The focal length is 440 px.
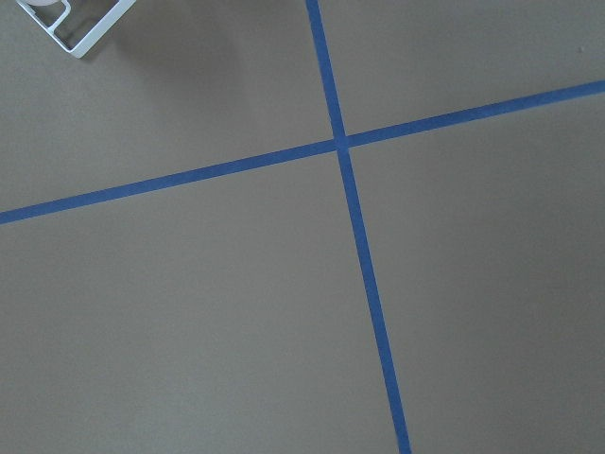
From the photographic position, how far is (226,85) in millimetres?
364

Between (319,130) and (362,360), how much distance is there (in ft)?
0.634

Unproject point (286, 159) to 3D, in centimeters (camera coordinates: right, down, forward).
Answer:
(-1.3, -5.8, 36.4)

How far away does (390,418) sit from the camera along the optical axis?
366 mm

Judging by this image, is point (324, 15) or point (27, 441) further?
point (27, 441)

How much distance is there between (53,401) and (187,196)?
0.705ft

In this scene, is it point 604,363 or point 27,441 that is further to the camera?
point 27,441

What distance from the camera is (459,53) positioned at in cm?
35.3

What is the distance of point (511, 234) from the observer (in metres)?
0.356

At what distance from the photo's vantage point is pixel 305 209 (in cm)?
36.4

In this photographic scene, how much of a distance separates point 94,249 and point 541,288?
0.373 m

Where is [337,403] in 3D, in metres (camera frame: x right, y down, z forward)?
(0.028, 0.145, 0.368)

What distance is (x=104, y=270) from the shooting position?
0.375 metres

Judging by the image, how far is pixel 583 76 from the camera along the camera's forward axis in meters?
0.349

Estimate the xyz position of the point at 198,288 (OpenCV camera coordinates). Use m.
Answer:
(-0.088, 0.050, 0.371)

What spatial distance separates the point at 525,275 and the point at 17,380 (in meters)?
0.441

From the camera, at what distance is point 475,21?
352 millimetres

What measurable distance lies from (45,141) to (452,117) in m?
0.340

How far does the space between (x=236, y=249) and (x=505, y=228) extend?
22.0 cm

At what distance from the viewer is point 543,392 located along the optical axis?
1.176ft
